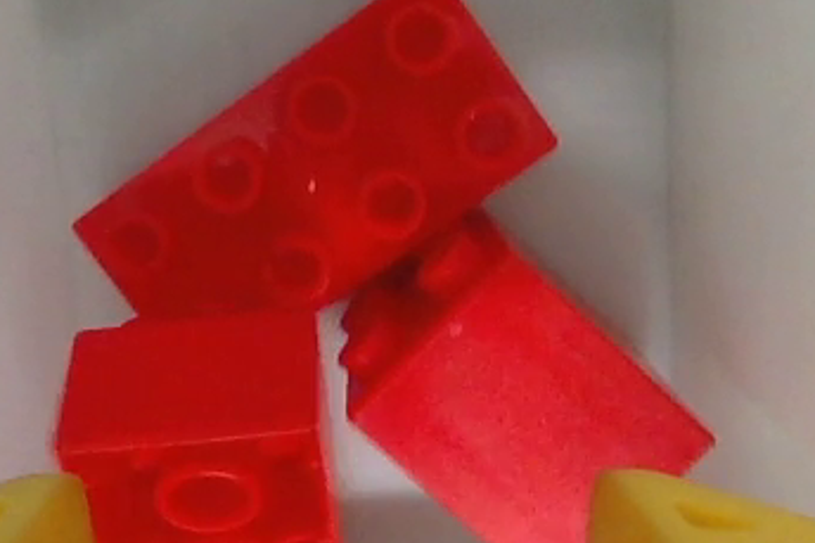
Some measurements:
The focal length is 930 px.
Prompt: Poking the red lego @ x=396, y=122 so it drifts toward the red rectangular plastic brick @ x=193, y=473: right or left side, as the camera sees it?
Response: right

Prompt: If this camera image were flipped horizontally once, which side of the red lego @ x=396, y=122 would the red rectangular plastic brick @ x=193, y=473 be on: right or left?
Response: right

